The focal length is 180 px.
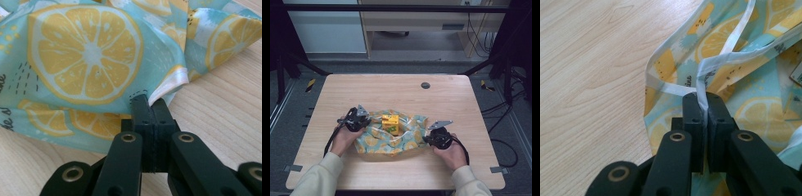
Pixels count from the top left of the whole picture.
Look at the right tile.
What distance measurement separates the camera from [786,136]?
3.68 inches

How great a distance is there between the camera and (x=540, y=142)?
0.482ft

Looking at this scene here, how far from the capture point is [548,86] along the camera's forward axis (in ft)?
0.554

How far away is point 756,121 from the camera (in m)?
0.102

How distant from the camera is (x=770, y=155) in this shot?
58mm

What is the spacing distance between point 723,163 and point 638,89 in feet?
0.301

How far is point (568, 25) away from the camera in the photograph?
0.649 feet

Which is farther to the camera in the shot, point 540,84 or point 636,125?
point 540,84

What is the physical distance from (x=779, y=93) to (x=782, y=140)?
29mm

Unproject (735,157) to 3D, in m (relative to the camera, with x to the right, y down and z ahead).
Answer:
(0.024, 0.022, 0.065)

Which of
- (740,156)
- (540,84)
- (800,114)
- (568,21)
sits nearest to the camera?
(740,156)

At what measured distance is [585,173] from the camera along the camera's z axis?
0.129 meters

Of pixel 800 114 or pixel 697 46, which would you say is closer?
pixel 800 114

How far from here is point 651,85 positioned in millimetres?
129

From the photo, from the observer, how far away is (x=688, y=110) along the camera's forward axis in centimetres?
8.9

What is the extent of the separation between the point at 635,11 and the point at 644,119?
118 millimetres

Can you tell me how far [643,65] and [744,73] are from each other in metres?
0.084

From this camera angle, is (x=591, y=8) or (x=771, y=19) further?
(x=591, y=8)

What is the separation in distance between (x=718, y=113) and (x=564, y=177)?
0.386ft

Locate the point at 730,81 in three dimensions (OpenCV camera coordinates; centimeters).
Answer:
(3.8, -1.0, 11.4)

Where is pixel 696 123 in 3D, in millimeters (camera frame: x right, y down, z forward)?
(11, 11, 78)

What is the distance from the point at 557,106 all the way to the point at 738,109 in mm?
144

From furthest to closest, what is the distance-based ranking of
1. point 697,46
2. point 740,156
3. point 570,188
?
point 697,46 > point 570,188 > point 740,156
